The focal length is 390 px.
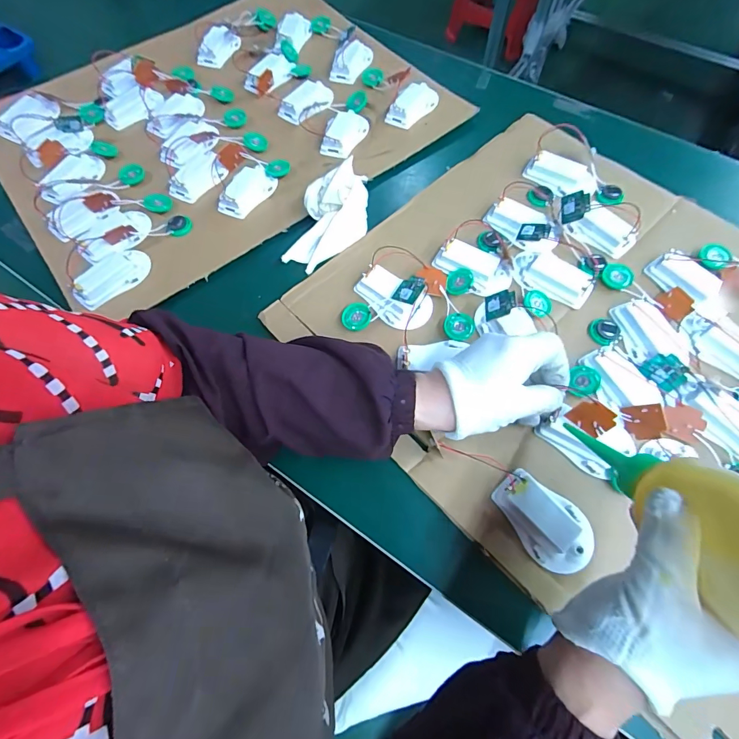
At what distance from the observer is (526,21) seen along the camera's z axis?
1532 mm

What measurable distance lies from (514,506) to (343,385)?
0.536 ft

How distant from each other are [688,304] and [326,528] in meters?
0.40

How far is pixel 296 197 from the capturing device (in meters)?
0.46

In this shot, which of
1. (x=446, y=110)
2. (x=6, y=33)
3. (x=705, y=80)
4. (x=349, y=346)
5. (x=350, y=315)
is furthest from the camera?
(x=6, y=33)

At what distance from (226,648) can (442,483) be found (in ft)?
0.67

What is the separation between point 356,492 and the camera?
33.5 cm

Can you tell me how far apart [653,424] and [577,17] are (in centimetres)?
191.1

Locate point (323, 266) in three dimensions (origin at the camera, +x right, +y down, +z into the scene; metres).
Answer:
(-0.048, -0.109, 0.419)

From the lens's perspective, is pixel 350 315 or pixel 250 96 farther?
pixel 250 96

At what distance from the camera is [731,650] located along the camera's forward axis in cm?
17.9

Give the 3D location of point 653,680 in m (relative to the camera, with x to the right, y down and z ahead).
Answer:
(0.132, 0.144, 0.183)

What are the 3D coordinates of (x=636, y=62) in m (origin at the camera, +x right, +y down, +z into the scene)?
(1.027, -1.182, 1.516)

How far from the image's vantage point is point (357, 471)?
13.36 inches

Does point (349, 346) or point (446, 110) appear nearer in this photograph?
point (349, 346)

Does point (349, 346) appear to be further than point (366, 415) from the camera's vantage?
Yes

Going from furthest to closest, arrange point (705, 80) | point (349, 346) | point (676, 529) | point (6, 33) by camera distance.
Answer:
point (6, 33) → point (705, 80) → point (349, 346) → point (676, 529)

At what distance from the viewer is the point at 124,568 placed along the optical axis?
0.523ft

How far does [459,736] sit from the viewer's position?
0.22 m

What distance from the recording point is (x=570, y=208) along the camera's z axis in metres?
0.41

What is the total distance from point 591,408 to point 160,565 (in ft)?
1.00

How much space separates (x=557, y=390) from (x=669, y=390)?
122mm

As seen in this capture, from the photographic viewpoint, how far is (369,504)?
332 millimetres
